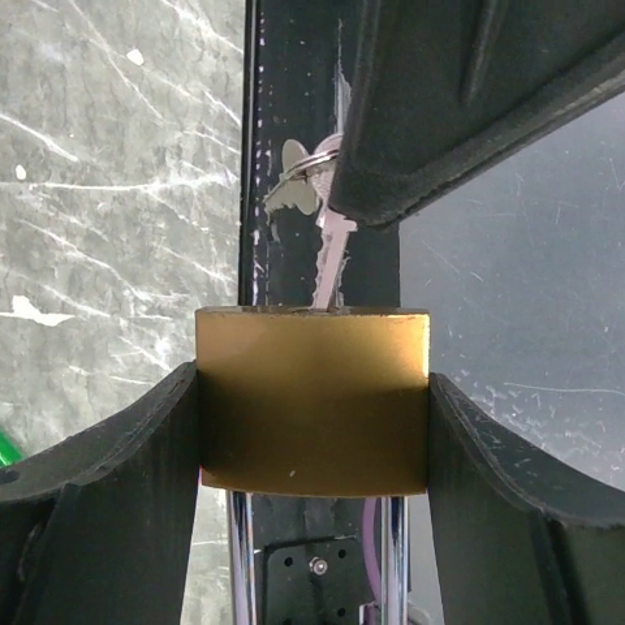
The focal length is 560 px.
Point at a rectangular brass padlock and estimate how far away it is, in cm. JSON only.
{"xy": [311, 374], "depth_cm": 13.1}
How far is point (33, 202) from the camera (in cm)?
33.3
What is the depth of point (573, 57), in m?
0.10
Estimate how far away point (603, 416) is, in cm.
53.7
